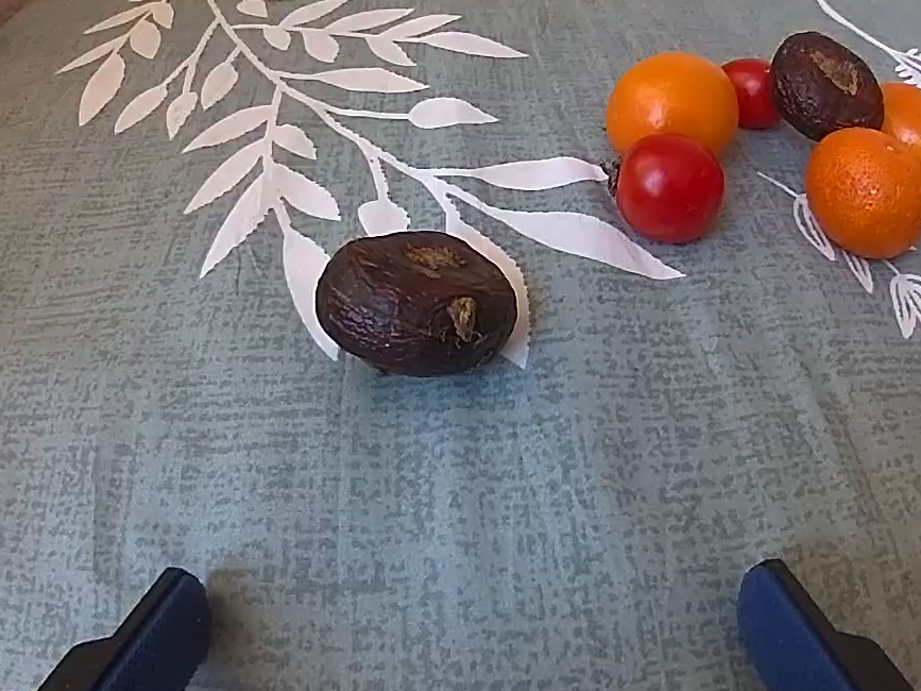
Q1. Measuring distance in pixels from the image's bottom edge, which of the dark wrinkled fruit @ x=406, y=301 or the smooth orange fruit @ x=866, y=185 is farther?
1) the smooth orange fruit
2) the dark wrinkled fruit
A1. 1

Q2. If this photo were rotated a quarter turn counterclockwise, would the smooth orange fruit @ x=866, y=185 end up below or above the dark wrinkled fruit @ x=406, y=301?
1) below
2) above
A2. 2

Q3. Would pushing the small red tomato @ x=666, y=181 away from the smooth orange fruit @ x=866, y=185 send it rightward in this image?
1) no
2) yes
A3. 1

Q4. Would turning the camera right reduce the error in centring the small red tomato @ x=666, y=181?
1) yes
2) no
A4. 1

